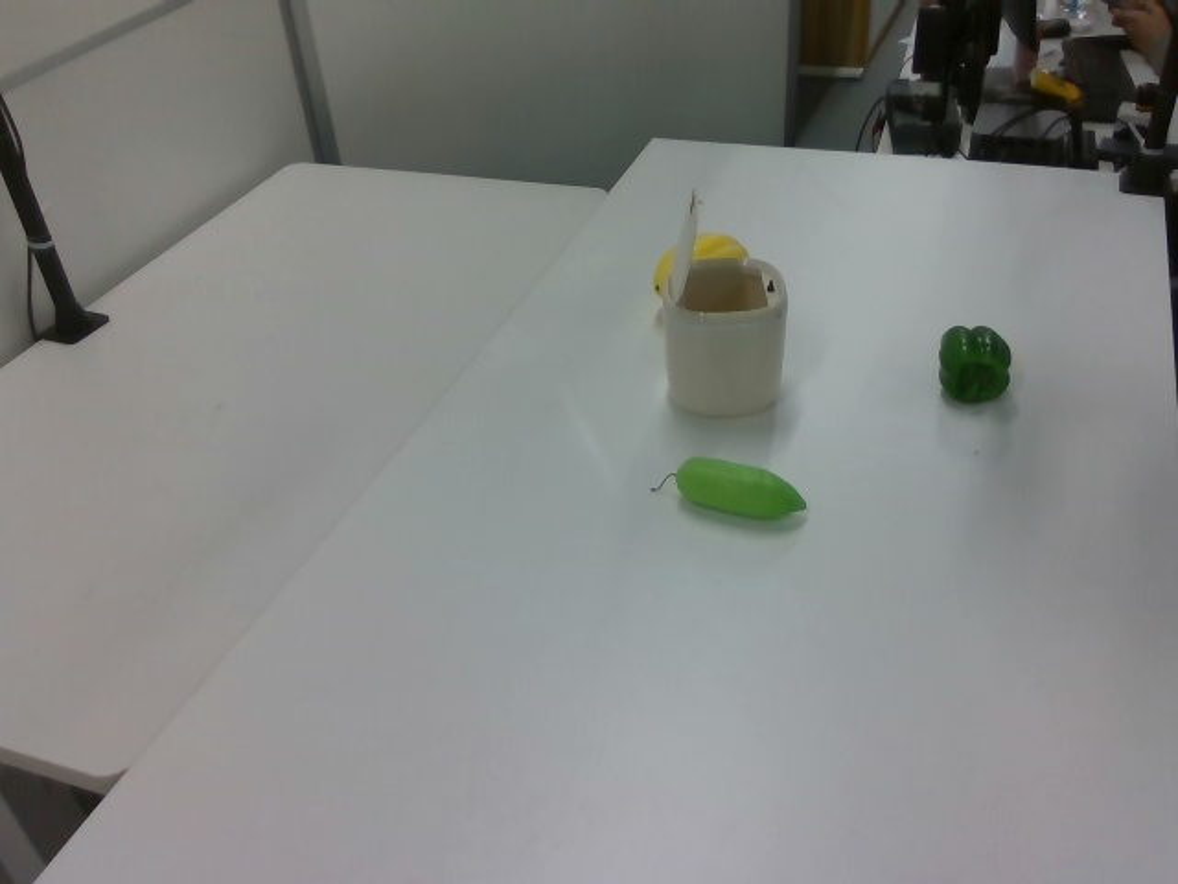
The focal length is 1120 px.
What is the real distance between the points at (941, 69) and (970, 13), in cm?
6.5
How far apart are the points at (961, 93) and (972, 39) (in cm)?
6.8
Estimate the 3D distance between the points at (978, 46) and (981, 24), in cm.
3.0
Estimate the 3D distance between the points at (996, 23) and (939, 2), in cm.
10.6
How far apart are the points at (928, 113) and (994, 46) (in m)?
0.127
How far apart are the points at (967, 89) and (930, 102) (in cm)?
9.7
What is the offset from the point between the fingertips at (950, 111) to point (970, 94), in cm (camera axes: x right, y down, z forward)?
2.8, -2.4, 2.4
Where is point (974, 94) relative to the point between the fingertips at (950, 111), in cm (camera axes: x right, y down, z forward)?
3.1, -2.3, 2.2
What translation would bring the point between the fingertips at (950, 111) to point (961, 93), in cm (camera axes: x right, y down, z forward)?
2.0, -2.7, 2.9
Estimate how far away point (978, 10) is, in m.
1.051
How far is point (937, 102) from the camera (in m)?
1.046
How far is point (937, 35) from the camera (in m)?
1.005
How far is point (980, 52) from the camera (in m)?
1.091
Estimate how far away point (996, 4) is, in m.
1.085
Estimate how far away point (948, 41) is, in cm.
104.4
